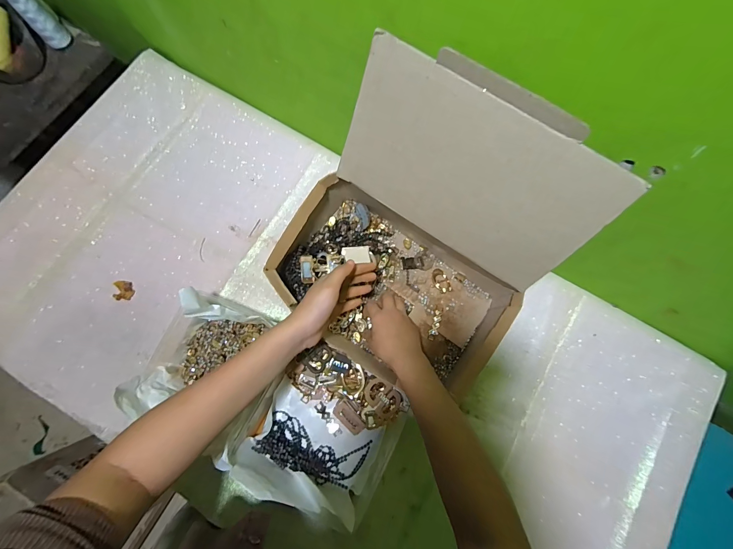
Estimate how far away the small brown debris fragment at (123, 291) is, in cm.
56.0
